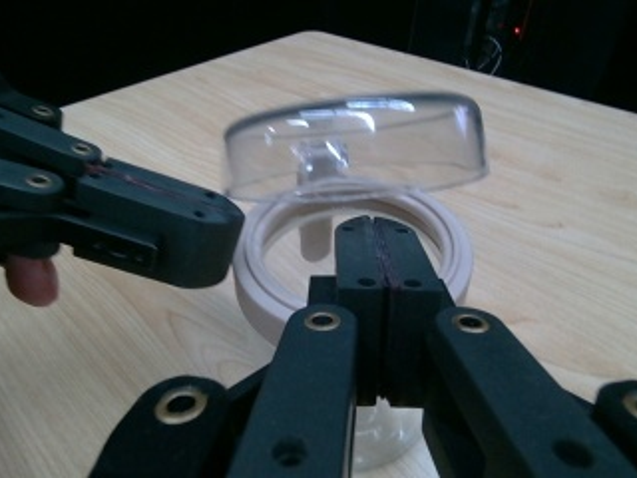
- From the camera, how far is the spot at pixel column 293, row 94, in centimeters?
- Somewhere near 47.2 cm.
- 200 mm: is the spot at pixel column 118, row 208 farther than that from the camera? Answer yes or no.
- no
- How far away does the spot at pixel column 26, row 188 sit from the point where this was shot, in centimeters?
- Close to 9.6 cm.
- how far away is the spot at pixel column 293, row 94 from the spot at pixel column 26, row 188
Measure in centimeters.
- The distance is about 40.5 cm.
